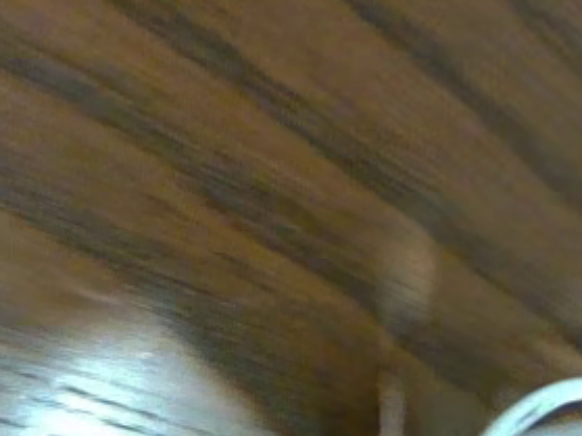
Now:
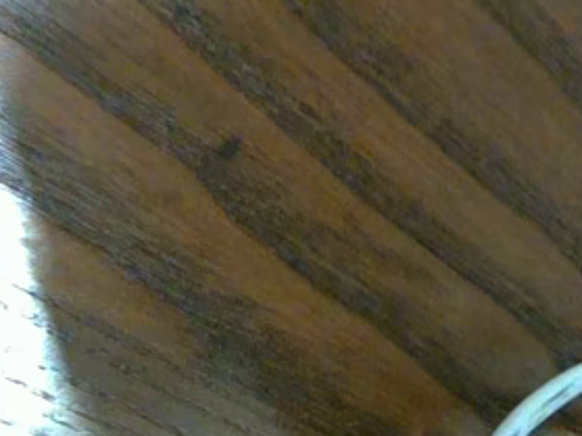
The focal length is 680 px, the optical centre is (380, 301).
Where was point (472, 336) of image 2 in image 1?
[58, 157]
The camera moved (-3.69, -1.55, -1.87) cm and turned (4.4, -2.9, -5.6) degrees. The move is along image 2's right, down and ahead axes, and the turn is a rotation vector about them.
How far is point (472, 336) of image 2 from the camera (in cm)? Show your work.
Match in image 1: (58, 157)
Lens distortion: small
With the camera's turn undone = (58, 157) rotated by (-4.4, 2.9, 5.6) degrees = (116, 185)
Parallax in x = 116 - 472 = -356 px
Pixels from centre = 116 - 380 = -264 px
Depth = (focal length * move right - pixels from centre * move ahead) / parallax = (680 * (-3.69) - (-264) * (-1.87)) / (-356) = (-2509.2 - 493.68) / (-356) = -3002.88 / (-356) = 8.4 cm
